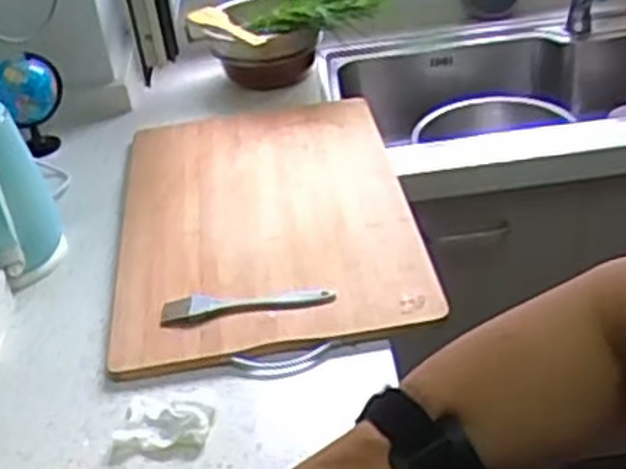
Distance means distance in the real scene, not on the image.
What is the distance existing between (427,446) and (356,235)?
2.392 feet

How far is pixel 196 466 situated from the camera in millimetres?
877

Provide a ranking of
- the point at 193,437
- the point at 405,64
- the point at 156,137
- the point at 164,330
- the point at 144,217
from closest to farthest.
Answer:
1. the point at 193,437
2. the point at 164,330
3. the point at 144,217
4. the point at 156,137
5. the point at 405,64

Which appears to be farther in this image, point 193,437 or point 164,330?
point 164,330

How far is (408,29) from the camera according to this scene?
5.483 feet

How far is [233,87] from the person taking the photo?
61.91 inches

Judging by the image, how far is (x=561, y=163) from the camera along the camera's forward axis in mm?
1328

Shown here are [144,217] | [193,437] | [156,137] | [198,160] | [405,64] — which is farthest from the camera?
[405,64]

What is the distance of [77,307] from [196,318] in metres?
0.180

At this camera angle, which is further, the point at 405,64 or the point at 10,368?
the point at 405,64

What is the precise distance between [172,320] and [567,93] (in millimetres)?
1047

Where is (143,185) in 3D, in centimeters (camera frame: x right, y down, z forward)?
(-25.8, -7.5, 134.5)

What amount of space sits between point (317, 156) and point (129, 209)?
285 mm

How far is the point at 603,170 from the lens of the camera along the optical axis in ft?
4.417

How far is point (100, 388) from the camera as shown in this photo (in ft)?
3.223

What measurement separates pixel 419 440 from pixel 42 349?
737mm

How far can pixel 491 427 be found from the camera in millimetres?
412

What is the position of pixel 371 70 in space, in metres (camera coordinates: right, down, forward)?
(0.112, -0.316, 1.700)

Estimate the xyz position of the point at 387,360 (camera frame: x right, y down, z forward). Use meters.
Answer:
(0.083, 0.142, 0.999)

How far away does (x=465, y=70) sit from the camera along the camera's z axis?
70.27 inches

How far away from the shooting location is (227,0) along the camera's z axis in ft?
5.386

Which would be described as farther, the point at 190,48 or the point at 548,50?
the point at 548,50

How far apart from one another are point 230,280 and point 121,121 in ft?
1.804
